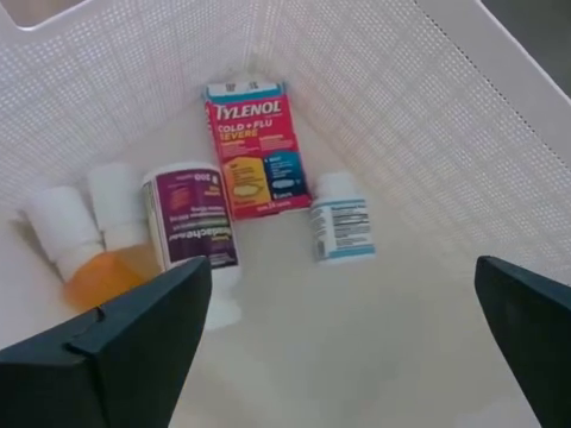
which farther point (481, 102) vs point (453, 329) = Point (453, 329).
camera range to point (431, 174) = 13 inches.
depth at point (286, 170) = 14 inches.
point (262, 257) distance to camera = 14 inches.
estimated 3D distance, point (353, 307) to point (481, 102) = 8 inches.
